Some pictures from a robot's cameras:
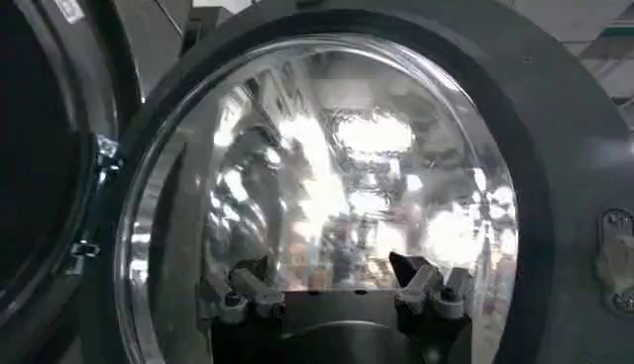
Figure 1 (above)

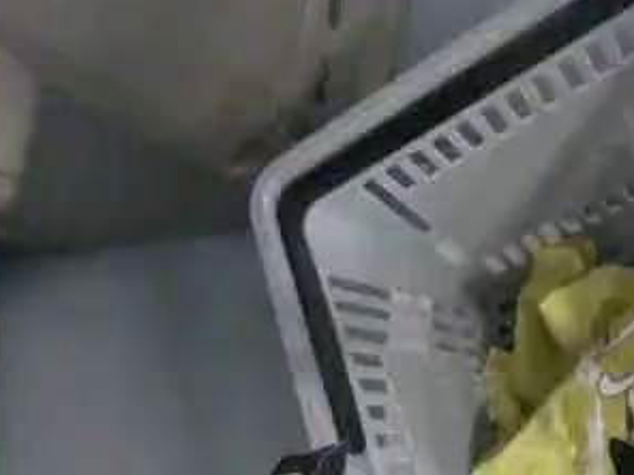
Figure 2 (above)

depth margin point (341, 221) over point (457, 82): 5.8 cm
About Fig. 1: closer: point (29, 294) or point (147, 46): point (29, 294)
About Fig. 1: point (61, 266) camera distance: 39.8 cm
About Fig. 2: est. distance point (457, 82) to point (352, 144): 6.8 cm
